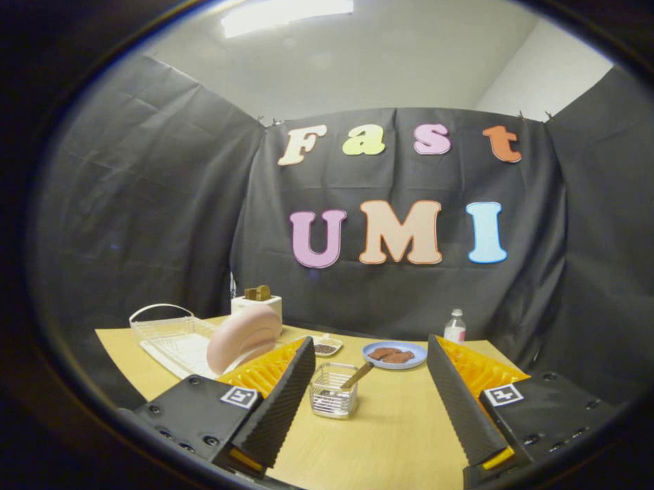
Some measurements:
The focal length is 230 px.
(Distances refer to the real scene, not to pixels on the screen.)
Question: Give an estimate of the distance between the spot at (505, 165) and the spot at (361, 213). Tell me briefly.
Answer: Roughly 774 mm in a straight line.

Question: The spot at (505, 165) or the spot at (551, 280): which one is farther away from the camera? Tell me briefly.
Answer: It would be the spot at (505, 165).

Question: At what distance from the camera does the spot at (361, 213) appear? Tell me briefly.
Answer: 1042 mm, roughly.

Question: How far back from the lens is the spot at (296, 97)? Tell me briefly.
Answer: The spot at (296, 97) sits about 1709 mm away.

